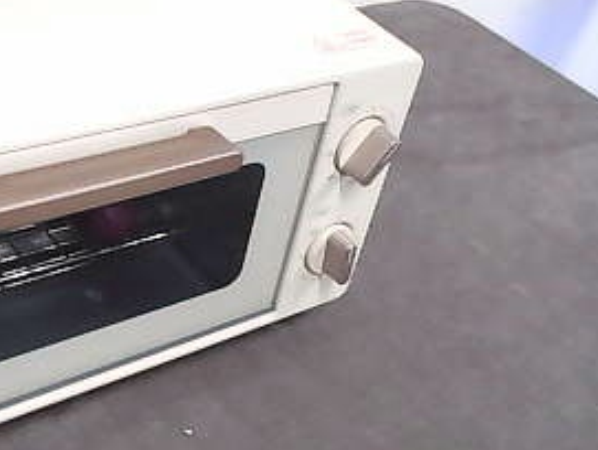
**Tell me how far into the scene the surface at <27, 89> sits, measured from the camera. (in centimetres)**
45.2cm.

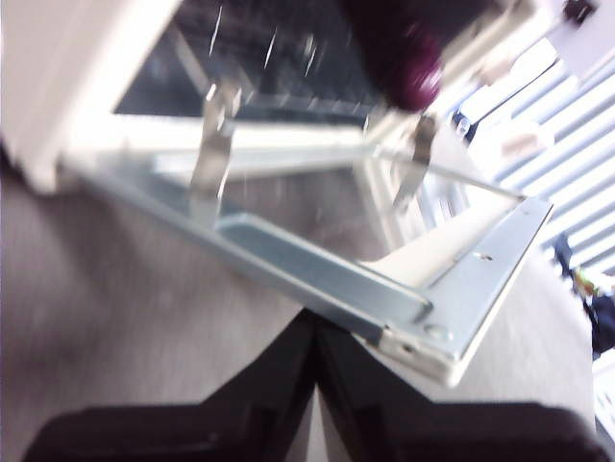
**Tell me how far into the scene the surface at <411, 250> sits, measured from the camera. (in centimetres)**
17.2cm.

